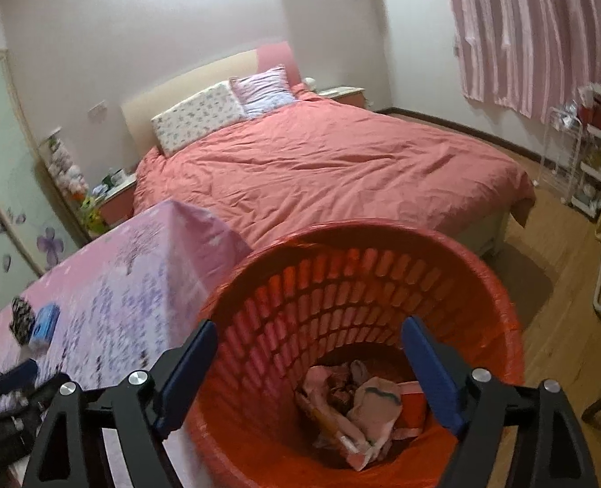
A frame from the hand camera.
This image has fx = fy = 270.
the point at (99, 188) distance to camera:
1.71m
farther from lens, the point at (291, 248) or the red basket at (480, 266):
the point at (291, 248)
